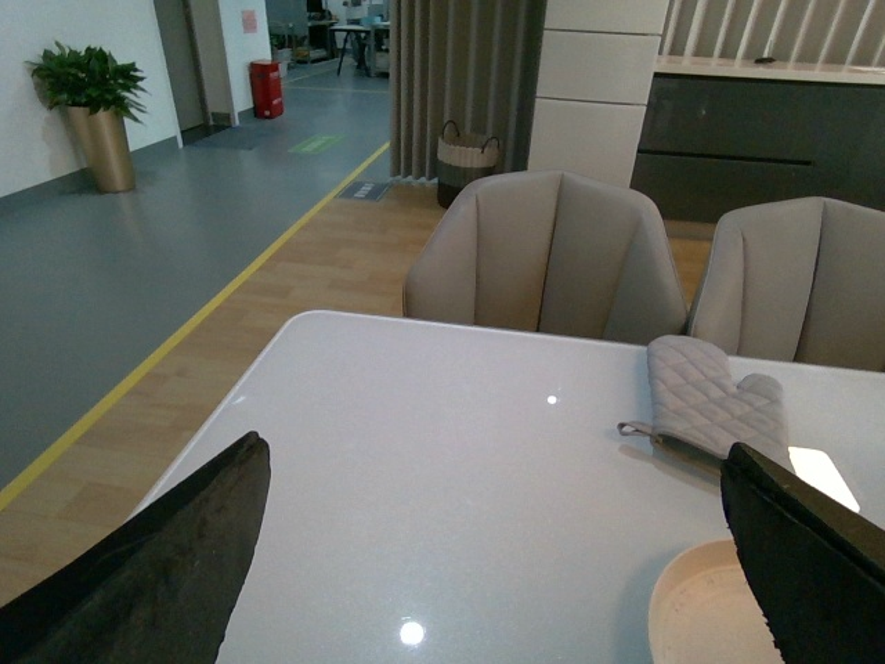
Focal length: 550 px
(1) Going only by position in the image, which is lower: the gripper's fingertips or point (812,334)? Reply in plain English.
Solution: The gripper's fingertips are lower in the image.
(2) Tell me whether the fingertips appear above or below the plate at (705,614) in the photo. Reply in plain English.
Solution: In the photo, the fingertips are above the plate at (705,614).
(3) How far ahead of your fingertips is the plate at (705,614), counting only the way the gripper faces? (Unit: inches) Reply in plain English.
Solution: The plate at (705,614) lies ahead of the gripper tips, along the gripper axis, by 7.4 inches.
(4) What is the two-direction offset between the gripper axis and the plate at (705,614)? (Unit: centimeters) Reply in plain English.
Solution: The in-plane displacement from the gripper axis to the plate at (705,614) amounts to 20.1 centimeters right and 33.7 centimeters down.
